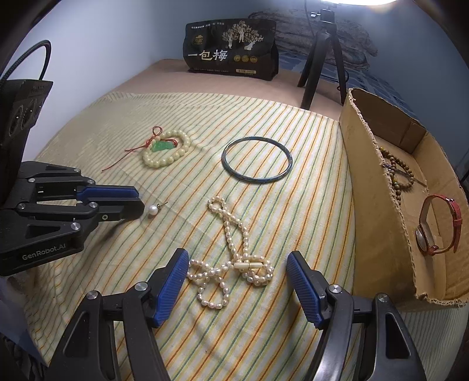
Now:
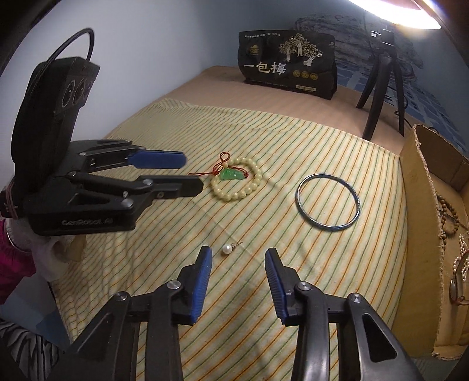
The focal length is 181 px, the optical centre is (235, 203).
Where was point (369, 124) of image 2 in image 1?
[306, 95]
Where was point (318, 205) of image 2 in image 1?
[245, 162]
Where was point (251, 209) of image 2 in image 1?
[177, 172]
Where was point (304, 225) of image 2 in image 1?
[230, 180]
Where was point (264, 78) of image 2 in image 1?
[207, 66]
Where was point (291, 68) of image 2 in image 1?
[232, 53]
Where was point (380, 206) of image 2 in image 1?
[317, 160]
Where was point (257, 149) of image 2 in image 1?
[189, 122]
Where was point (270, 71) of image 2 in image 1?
[212, 58]
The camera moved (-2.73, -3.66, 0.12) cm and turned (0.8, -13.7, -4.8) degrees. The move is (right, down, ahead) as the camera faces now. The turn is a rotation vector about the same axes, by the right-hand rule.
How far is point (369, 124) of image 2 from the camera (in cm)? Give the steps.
Match in image 1: (306, 95)
Lens distortion: too large to triangulate
Depth ≈ 20.8 cm
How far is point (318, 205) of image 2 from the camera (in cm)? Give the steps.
Match in image 1: (245, 162)
Lens distortion: too large to triangulate
Depth ≈ 16.3 cm
